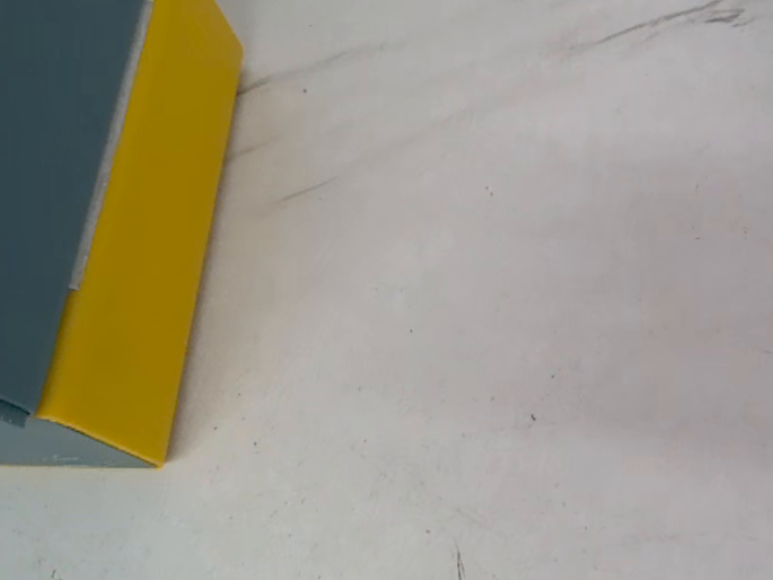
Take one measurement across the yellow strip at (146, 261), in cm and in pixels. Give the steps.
Real span ≈ 19.0 cm
Opposite edges: (100, 439), (215, 2)
Span in the image = √((215 − 100)² + (439 − 2)²) = 452 px
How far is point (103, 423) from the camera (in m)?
0.269
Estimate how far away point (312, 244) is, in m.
0.341
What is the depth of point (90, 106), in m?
0.267
